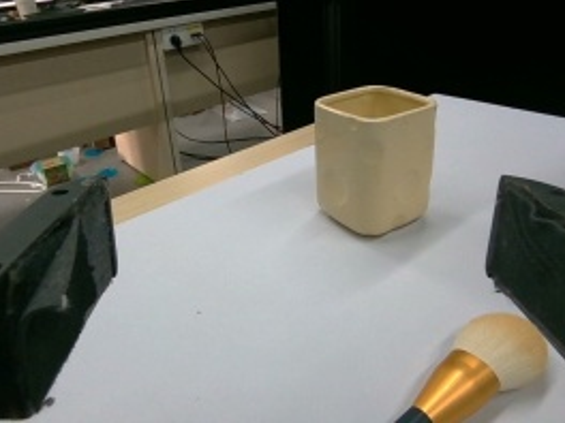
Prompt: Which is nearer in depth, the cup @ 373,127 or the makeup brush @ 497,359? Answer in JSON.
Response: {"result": "makeup brush"}

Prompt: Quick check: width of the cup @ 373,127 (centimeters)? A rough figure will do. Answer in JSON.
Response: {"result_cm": 10}

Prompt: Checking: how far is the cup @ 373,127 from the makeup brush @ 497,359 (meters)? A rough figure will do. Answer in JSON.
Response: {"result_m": 0.18}

